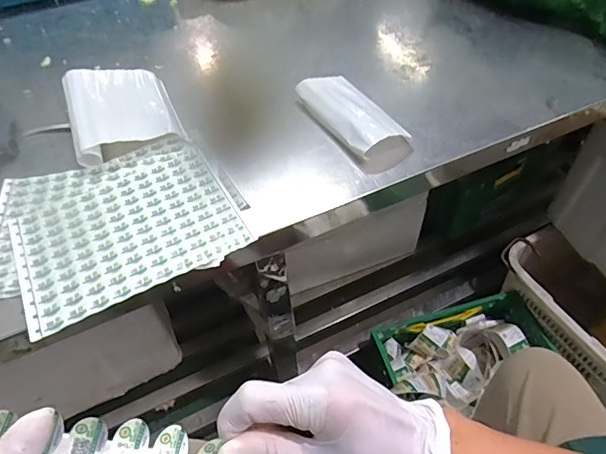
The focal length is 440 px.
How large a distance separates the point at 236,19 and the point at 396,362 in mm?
915

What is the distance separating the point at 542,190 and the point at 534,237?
31.9 cm

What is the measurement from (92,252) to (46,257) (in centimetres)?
6.0

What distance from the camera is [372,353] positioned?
1163 millimetres

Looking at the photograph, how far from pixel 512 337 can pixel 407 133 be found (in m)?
0.679

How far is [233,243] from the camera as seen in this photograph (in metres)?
0.574

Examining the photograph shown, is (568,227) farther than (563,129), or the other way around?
(568,227)

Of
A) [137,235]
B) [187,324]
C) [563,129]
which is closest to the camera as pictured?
[137,235]

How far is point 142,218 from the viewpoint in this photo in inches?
24.12

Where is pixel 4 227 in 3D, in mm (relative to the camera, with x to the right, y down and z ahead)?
(-418, 1, 612)

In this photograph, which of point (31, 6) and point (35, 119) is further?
point (31, 6)

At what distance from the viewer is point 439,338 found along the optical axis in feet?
3.654

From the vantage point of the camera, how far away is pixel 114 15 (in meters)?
1.041

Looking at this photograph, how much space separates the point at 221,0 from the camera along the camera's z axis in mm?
1052

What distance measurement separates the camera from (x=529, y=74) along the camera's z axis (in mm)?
806

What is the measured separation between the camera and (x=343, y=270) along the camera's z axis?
4.175ft

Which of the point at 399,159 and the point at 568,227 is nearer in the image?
the point at 399,159

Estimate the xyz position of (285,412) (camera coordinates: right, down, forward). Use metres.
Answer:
(-0.009, 0.095, 0.225)

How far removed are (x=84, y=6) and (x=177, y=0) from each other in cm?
23.8

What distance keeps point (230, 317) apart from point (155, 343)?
28.3 cm

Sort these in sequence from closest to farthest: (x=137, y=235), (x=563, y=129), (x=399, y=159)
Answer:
(x=137, y=235)
(x=399, y=159)
(x=563, y=129)

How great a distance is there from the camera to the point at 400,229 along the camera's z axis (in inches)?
48.79

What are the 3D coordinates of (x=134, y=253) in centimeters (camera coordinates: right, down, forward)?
(-22.0, 3.5, 57.3)
